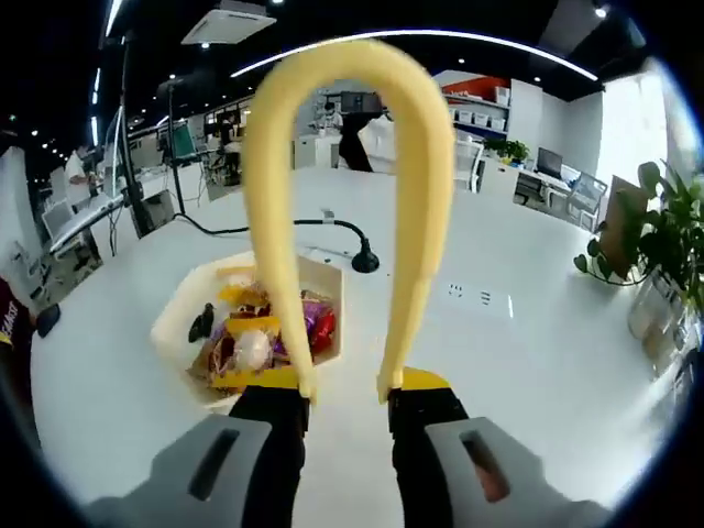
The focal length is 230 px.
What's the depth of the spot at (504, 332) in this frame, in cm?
The camera is 20.8 cm from the spot at (504, 332).
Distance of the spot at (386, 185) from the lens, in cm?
Depth: 67.7 cm.
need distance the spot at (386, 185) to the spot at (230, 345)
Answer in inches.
It comes to 24.8 in.
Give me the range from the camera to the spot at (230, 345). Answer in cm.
Roughly 17.2 cm from the viewpoint.
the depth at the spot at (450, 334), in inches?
8.4 in.
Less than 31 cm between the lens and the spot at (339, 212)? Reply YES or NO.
NO
